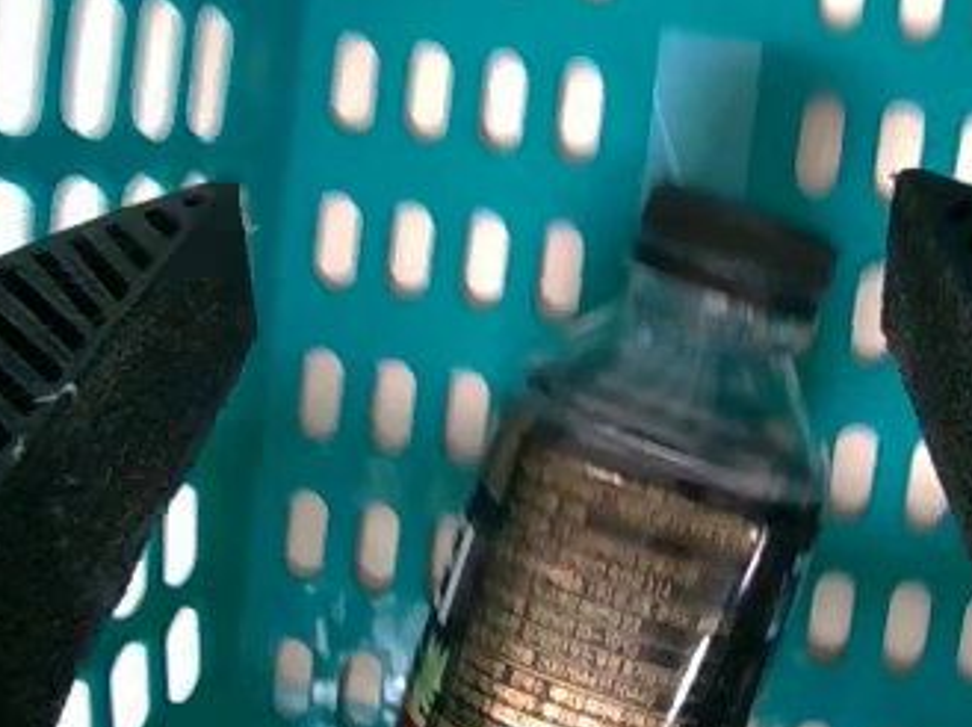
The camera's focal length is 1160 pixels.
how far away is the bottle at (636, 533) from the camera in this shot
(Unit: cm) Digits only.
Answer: 20.3
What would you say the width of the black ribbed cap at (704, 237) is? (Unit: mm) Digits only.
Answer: 17
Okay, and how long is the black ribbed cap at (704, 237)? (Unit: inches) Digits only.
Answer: 1.5
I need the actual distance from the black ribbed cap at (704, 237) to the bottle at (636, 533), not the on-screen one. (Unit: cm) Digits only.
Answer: 5.6
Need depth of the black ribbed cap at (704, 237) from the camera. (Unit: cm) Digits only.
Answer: 22.0
